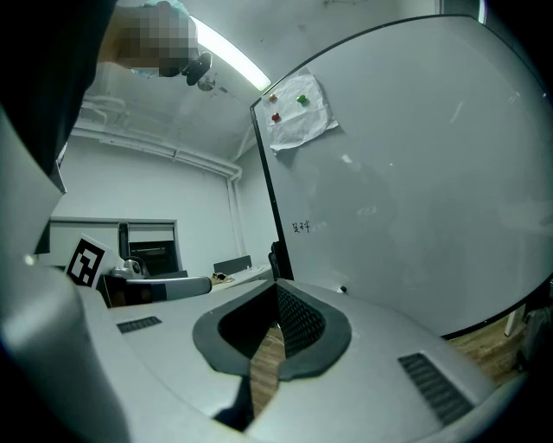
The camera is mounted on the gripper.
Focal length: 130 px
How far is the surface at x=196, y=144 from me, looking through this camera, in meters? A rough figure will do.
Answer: It's roughly 2.13 m from the lens.
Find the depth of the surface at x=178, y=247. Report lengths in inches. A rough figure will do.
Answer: It's about 65 in away.
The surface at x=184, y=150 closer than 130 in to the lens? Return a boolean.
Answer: true
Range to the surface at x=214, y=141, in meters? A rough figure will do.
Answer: Looks like 2.38 m.
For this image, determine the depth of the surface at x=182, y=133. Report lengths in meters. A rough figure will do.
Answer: Depth: 1.88 m.
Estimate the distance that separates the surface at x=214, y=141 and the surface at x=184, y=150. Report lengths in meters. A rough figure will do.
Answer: Around 0.93 m.
